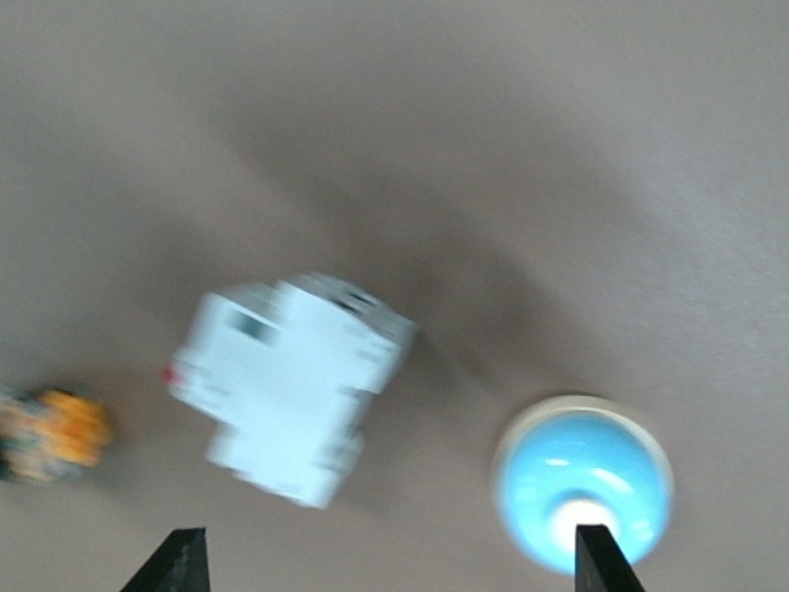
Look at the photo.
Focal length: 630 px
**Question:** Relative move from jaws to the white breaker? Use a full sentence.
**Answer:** The end effector reaches the white breaker with its fingertips after moving 4.1 centimeters to the left, 3.4 centimeters up and 6.2 centimeters forward.

